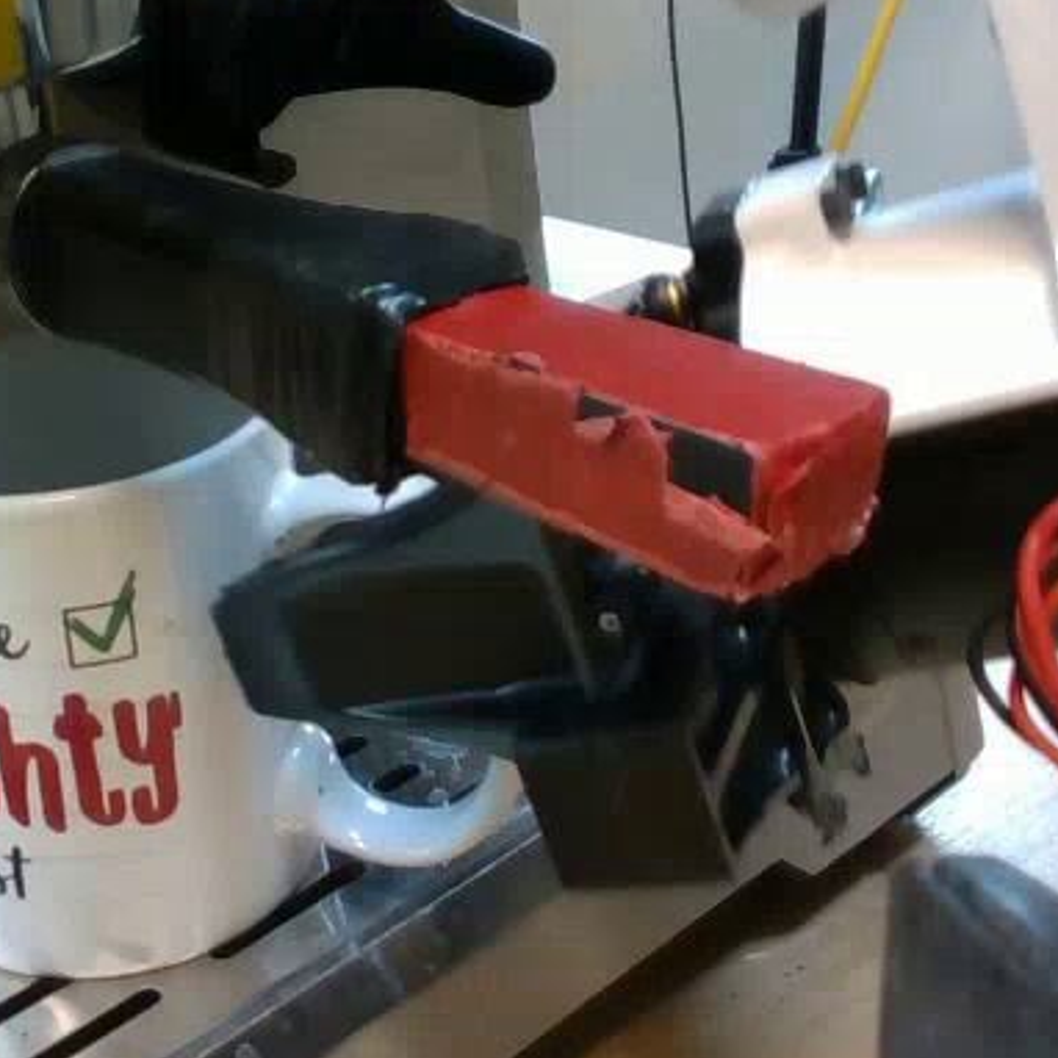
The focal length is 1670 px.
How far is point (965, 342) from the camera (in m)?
0.200
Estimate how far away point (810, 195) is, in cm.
22.0
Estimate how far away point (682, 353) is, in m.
0.164
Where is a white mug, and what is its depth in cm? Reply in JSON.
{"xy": [42, 508], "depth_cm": 26.4}
